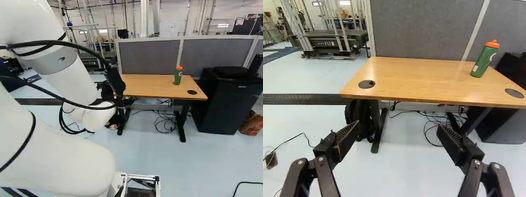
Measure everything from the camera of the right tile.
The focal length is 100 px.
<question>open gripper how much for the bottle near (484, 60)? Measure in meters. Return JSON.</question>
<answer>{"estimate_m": 0.074}</answer>
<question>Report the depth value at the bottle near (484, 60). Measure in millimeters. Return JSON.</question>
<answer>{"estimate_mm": 579}</answer>
